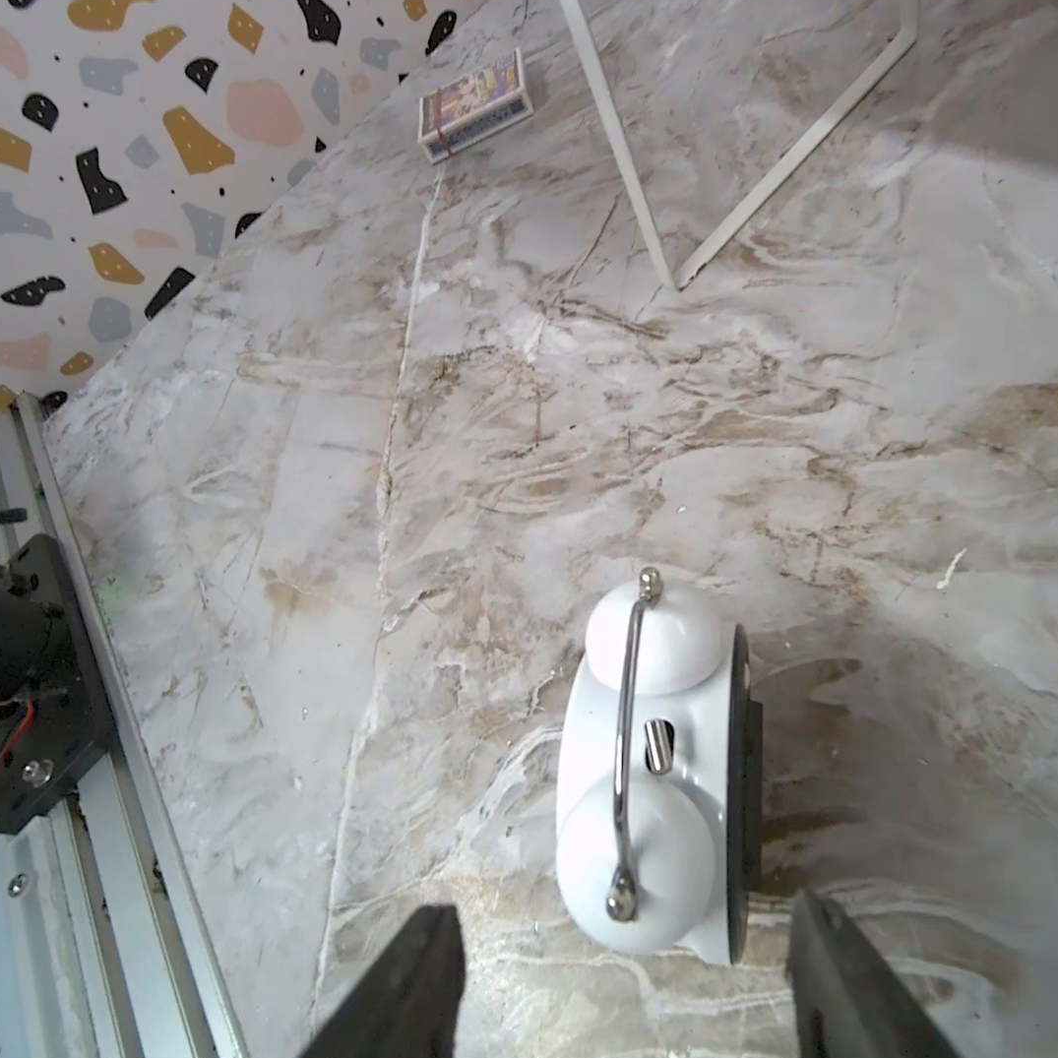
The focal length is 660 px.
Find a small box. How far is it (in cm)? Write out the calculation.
Position in the image: (478, 103)
Endpoints: (419, 136), (525, 81)
Size in the image = sqrt((525 - 419)**2 + (136 - 81)**2) = 119 px
Physical size ~ 8.8 cm
Depth = focal length * physical size / size in the image = 660 * 8.8 / 119 = 48.8 cm
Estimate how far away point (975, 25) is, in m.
0.37
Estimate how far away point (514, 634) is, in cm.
29.8
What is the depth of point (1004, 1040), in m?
0.18
